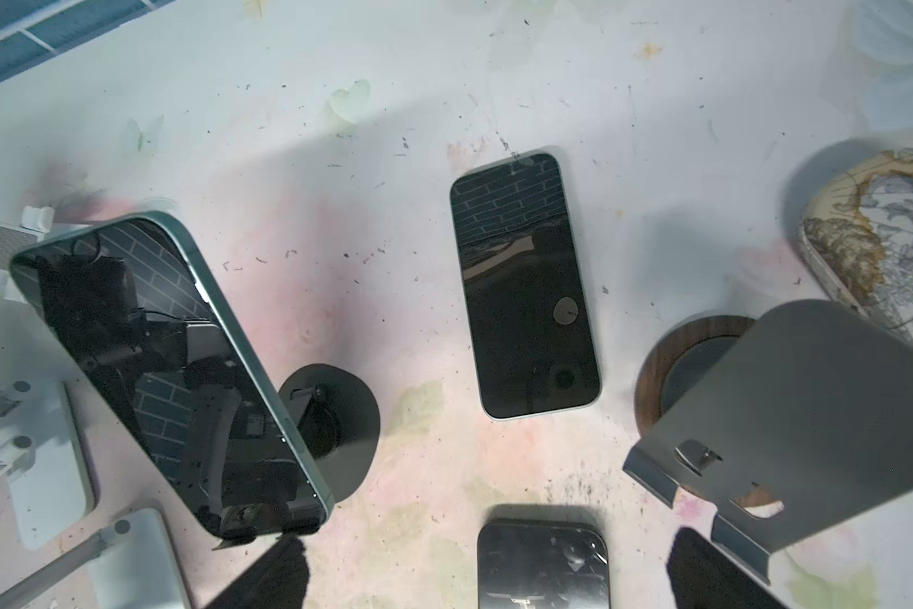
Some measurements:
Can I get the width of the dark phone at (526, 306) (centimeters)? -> 7.0cm.
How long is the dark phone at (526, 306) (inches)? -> 5.8in.
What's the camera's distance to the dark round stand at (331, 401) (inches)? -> 9.9in.
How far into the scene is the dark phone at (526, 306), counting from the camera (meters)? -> 0.228m.
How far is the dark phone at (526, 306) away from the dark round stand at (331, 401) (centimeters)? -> 14.3cm.
